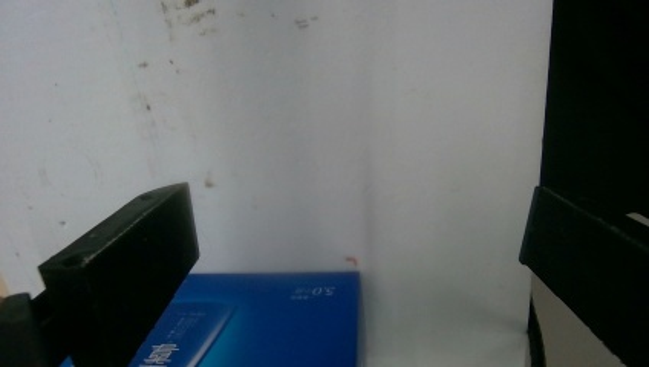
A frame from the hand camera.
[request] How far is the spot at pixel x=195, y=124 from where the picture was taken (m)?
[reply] 0.262 m
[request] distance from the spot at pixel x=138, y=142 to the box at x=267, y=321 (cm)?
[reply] 17.8 cm
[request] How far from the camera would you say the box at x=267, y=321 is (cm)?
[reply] 23.5 cm
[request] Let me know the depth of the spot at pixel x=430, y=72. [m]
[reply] 0.231 m
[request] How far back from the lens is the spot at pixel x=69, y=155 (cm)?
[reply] 28.4 cm
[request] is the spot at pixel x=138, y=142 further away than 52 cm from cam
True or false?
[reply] false
